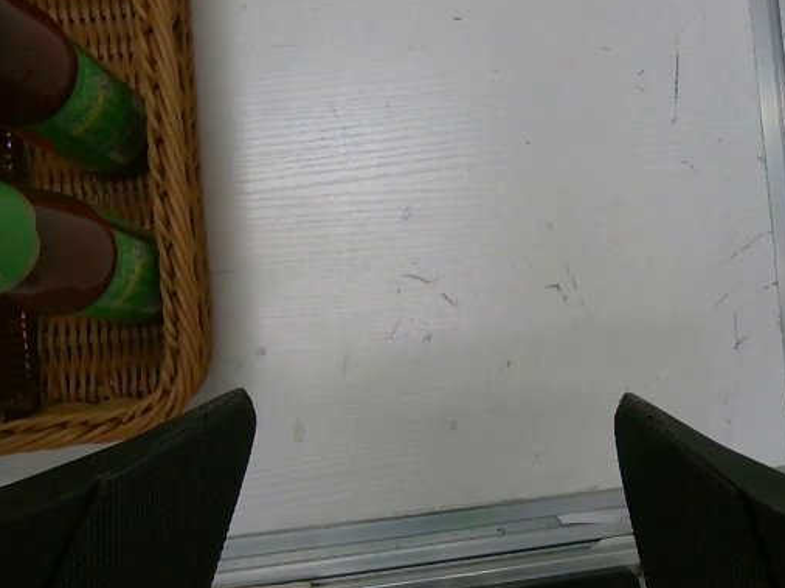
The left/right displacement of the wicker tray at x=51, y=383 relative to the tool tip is 22.4 centimetres to the left.
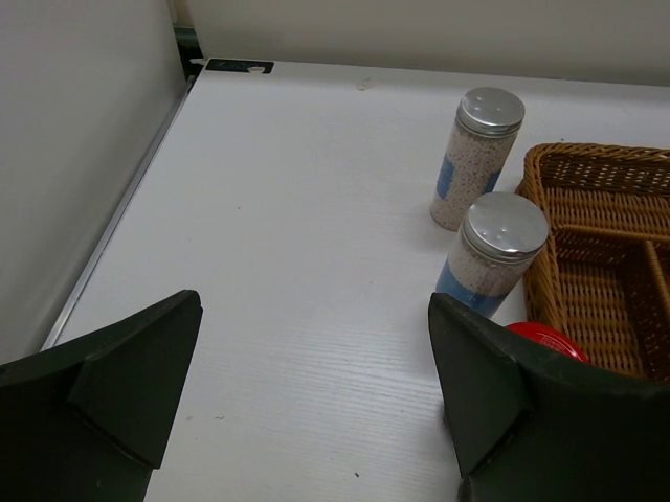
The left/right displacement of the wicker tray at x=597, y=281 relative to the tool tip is 28.6 centimetres to the right.
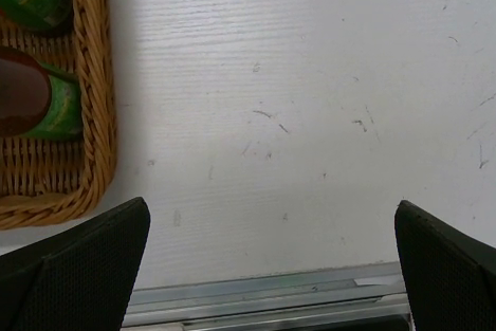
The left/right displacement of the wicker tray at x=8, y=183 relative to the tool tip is 21.6 centimetres to the left.
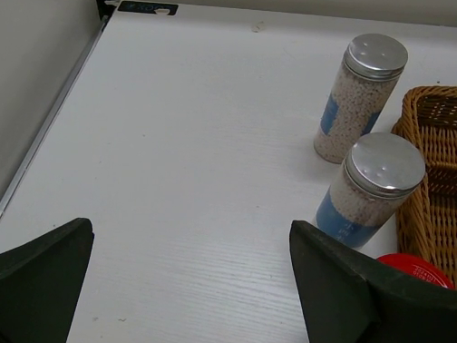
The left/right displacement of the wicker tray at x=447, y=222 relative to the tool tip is 28.3 centimetres to the right.
